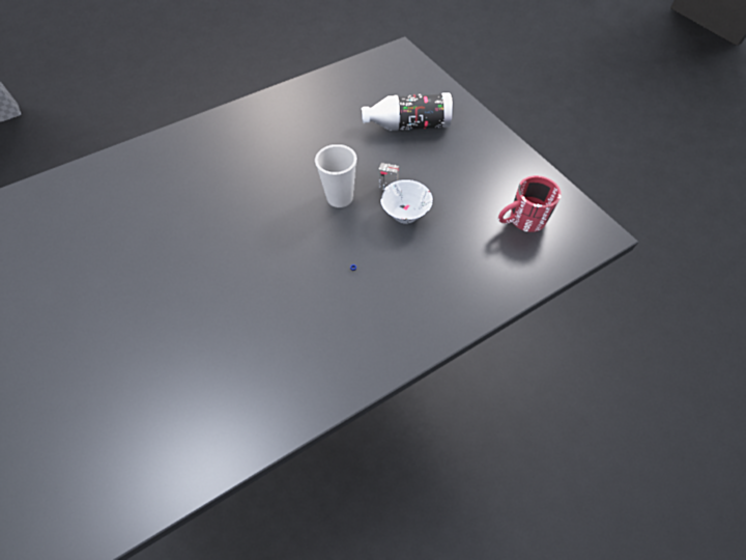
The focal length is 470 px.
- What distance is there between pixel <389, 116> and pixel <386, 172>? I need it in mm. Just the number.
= 159
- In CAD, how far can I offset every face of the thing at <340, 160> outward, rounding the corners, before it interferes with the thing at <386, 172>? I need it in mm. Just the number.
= 47
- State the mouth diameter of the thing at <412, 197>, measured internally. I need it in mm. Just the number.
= 87
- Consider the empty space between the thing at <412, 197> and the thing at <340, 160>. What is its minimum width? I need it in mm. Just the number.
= 57
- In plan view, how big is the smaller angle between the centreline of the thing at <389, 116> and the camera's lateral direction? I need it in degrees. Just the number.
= 4
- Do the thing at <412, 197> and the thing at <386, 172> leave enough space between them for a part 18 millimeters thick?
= No.
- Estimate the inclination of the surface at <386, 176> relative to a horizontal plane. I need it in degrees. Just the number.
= 89
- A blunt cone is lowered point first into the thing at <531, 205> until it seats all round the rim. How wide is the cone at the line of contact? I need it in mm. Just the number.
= 66
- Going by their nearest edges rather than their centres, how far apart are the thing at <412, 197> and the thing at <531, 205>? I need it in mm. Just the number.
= 120
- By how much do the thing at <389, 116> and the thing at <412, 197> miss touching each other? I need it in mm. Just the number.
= 166
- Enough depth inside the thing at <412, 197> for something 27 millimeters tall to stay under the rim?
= Yes.
